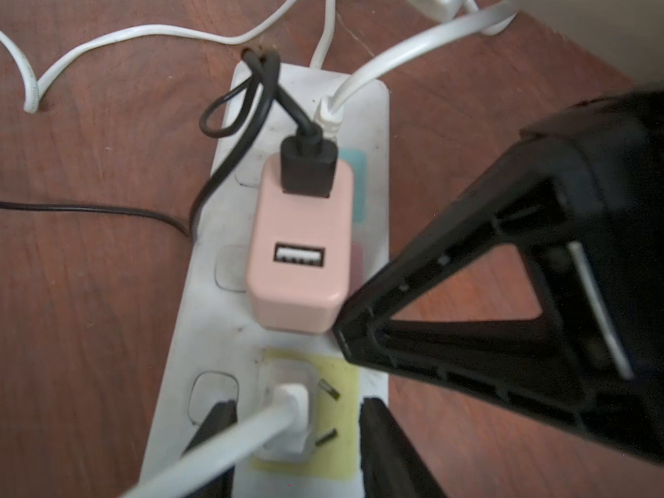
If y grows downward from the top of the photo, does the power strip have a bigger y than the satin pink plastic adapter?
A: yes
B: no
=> A
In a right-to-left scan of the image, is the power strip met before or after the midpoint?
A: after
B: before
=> A
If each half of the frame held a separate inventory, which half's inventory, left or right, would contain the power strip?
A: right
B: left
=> B
